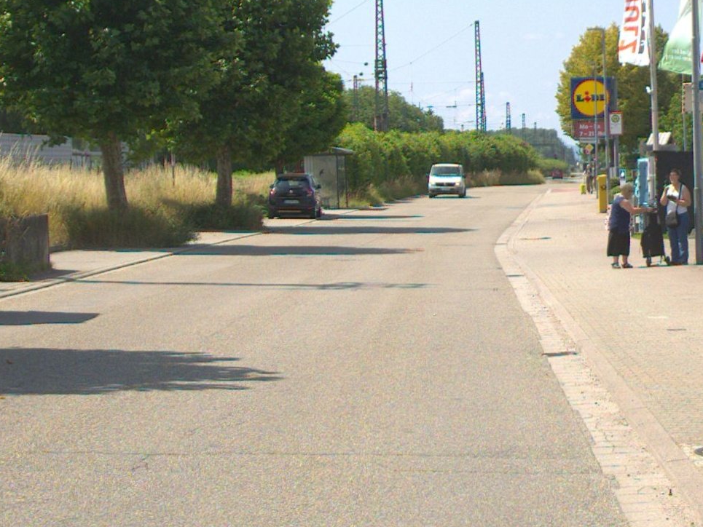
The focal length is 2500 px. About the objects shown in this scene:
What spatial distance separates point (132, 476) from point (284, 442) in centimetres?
182

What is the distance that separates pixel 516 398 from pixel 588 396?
0.58m

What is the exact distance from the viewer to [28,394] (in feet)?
58.5

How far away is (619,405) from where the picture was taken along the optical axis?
16.7 metres

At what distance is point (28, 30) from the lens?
54915 millimetres

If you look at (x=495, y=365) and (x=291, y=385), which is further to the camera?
(x=495, y=365)

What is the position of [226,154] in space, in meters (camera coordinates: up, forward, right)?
(3.24, 74.84, -3.71)

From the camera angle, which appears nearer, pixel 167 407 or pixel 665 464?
pixel 665 464

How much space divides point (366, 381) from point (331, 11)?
182 feet

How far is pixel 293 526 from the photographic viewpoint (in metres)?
11.0

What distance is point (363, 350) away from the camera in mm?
22013

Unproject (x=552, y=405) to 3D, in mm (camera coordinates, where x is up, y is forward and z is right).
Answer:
(-957, 16866, 1360)

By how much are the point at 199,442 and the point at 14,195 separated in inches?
927

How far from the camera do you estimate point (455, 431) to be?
15.2 metres

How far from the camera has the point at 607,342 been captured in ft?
73.9

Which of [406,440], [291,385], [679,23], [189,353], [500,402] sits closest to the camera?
[406,440]

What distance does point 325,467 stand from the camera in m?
13.3

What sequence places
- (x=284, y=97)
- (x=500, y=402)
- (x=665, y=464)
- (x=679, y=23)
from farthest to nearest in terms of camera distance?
(x=284, y=97), (x=679, y=23), (x=500, y=402), (x=665, y=464)

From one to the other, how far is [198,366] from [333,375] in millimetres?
1308

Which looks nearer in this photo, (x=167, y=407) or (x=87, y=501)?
(x=87, y=501)

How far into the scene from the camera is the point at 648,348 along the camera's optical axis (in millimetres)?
21772

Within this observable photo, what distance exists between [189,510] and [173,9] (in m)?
43.3

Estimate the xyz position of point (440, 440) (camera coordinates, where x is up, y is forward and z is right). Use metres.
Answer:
(-1.03, 14.65, 0.52)
